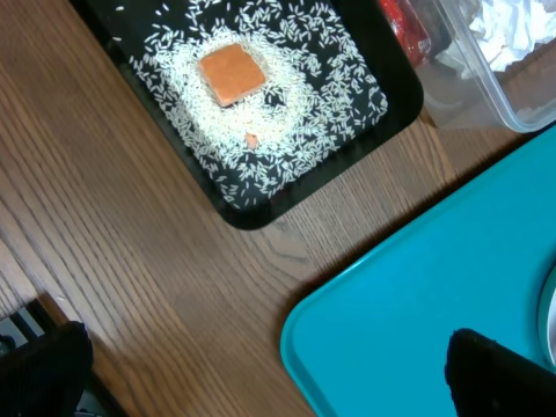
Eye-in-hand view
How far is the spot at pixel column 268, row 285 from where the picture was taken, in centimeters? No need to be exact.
Maybe 33 cm.
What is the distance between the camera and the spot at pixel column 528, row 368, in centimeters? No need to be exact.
Around 7 cm.
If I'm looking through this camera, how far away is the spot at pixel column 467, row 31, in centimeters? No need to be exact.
Estimated at 24 cm.
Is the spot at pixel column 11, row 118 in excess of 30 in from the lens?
no
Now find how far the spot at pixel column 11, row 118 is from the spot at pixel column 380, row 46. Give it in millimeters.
About 294 mm apart.
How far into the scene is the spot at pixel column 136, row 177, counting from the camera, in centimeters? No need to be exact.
It's about 30 cm away.
